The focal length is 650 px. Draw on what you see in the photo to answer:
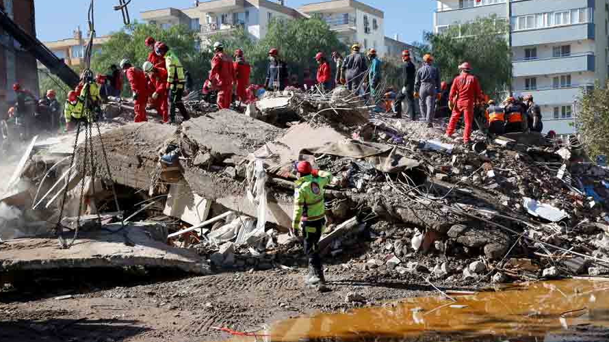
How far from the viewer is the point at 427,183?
10.4 metres

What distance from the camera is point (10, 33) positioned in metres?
23.3

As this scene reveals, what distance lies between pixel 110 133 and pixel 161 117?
3.79 meters

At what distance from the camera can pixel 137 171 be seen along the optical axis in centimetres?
1173

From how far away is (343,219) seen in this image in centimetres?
1013

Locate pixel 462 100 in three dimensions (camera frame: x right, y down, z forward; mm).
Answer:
(3163, -1407, 13098)

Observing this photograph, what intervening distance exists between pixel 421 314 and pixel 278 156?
14.7 feet

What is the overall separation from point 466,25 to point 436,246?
34151mm

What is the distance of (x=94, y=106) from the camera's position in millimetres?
13348

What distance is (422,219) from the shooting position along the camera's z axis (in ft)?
31.1

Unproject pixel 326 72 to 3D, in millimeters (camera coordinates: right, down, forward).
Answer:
(583, -2594, 17110)

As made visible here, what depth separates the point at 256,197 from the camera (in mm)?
10375

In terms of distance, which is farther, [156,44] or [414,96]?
[414,96]

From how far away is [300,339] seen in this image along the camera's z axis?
249 inches

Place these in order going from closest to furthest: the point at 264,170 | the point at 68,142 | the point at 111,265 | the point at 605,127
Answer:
the point at 111,265 → the point at 264,170 → the point at 68,142 → the point at 605,127

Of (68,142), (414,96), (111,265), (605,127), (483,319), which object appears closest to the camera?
(483,319)

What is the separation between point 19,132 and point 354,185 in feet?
33.8

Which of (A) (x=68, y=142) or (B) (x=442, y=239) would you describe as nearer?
(B) (x=442, y=239)

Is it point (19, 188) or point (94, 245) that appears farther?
point (19, 188)

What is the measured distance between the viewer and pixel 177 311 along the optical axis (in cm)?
733

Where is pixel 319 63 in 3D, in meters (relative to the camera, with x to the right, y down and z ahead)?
(0.40, -2.78, 16.95)

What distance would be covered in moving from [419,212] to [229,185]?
3.19m

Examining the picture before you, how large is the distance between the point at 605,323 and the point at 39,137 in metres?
12.9
